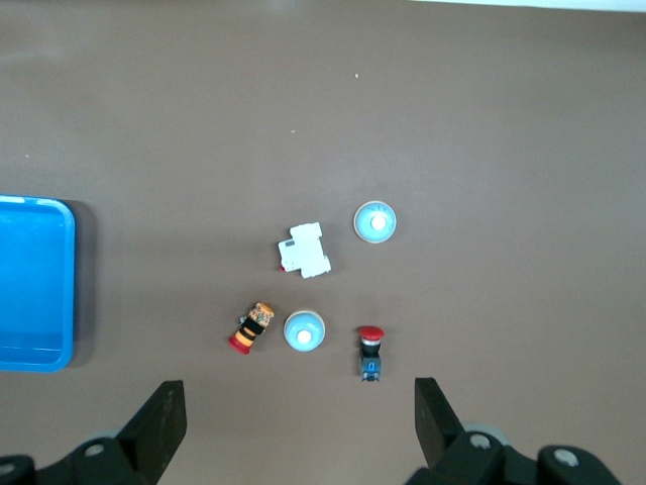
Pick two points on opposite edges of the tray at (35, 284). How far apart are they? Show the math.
True span ≈ 26.1 cm
Edges: (38, 198), (38, 372)
Apparent span = 372 − 198 = 174 px
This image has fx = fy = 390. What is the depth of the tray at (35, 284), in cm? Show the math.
Depth = focal length × true span / apparent span = 390 × 26.1 / 174 = 58.5 cm
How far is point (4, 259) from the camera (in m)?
0.596
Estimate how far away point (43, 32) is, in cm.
57.2
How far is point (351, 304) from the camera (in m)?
0.621
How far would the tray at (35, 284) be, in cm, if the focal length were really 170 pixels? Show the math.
Depth = focal length × true span / apparent span = 170 × 26.1 / 174 = 25.5 cm
